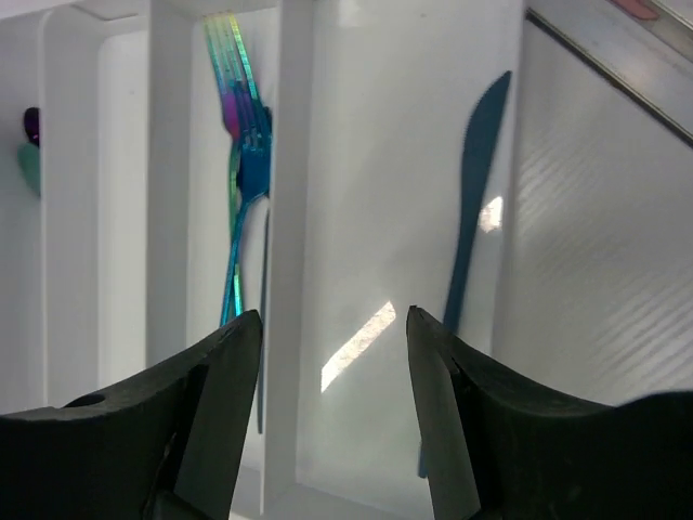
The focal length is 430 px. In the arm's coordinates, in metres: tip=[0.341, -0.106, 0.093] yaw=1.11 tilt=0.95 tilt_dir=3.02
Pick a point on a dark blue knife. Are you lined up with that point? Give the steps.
Dark blue knife: at (476, 195)
Going straight down, the gripper lands at: (395, 301)
Gap right in the image ≈ 0.039 m
Gap up in the image ≈ 0.049 m
Image right, in the arm's axes = (cos(yaw), sin(yaw)) = (cos(1.11), sin(1.11)) = (0.445, 0.896)
Image up, in the arm's axes = (-sin(yaw), cos(yaw)) = (-0.896, 0.445)
Move = gap right * image right + gap up * image up = 0.039 * (0.445, 0.896) + 0.049 * (-0.896, 0.445) = (-0.027, 0.057) m
Goal = tip + move = (0.341, -0.106) + (-0.027, 0.057) = (0.314, -0.049) m
Distance to move = sqrt((-0.027)^2 + 0.057^2) = 0.063 m
Lined up (within 0.02 m)? 0.063 >= 0.02, so no
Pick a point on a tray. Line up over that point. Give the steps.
Tray: at (284, 163)
Going straight down, the gripper lands at: (395, 301)
Gap right in the image ≈ -0.046 m
Gap up in the image ≈ 0.068 m
Image right, in the arm's axes = (cos(yaw), sin(yaw)) = (cos(1.11), sin(1.11)) = (0.445, 0.896)
Image up, in the arm's axes = (-sin(yaw), cos(yaw)) = (-0.896, 0.445)
Move = gap right * image right + gap up * image up = -0.046 * (0.445, 0.896) + 0.068 * (-0.896, 0.445) = (-0.081, -0.011) m
Goal = tip + move = (0.341, -0.106) + (-0.081, -0.011) = (0.260, -0.117) m
Distance to move = sqrt((-0.081)^2 + (-0.011)^2) = 0.082 m
Lined up to begin with (within 0.02 m)? 0.082 >= 0.02, so no
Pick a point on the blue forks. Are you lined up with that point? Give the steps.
Blue forks: at (240, 163)
Going straight down, the gripper lands at: (395, 301)
Gap right in the image ≈ -0.081 m
Gap up in the image ≈ 0.074 m
Image right, in the arm's axes = (cos(yaw), sin(yaw)) = (cos(1.11), sin(1.11)) = (0.445, 0.896)
Image up, in the arm's axes = (-sin(yaw), cos(yaw)) = (-0.896, 0.445)
Move = gap right * image right + gap up * image up = -0.081 * (0.445, 0.896) + 0.074 * (-0.896, 0.445) = (-0.102, -0.040) m
Goal = tip + move = (0.341, -0.106) + (-0.102, -0.040) = (0.239, -0.146) m
Distance to move = sqrt((-0.102)^2 + (-0.040)^2) = 0.110 m
Lined up (within 0.02 m)? 0.110 >= 0.02, so no
